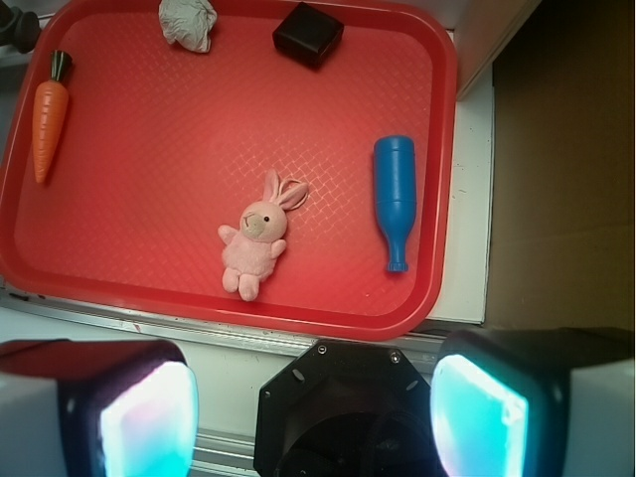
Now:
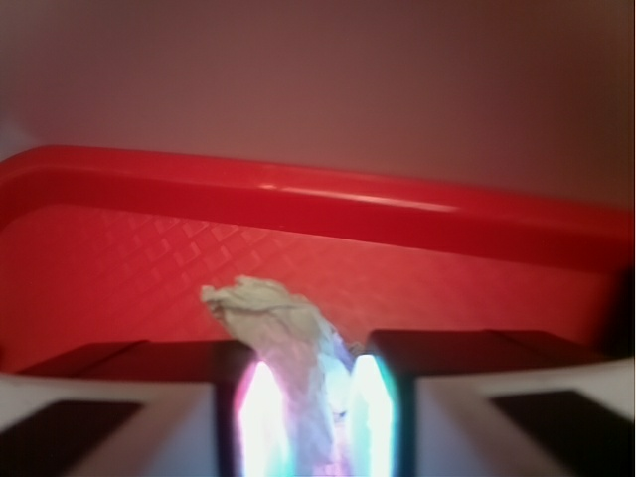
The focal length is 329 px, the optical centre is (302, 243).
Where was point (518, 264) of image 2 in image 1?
[261, 18]
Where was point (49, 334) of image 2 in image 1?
[85, 59]
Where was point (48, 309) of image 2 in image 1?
[84, 51]
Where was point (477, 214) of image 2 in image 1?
out of view
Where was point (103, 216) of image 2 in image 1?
[103, 15]
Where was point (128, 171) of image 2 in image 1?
out of view
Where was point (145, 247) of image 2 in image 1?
[120, 24]
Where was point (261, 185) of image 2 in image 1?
out of view
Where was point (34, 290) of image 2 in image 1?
[77, 46]
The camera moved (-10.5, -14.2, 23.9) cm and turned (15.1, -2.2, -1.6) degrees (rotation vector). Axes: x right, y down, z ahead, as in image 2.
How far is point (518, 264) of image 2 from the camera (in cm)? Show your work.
In image 1: (261, 18)
Lens distortion: too large to triangulate
Depth ≈ 12.2 cm
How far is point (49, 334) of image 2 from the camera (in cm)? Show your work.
In image 1: (85, 59)
Lens distortion: too large to triangulate
Depth ≈ 12.4 cm
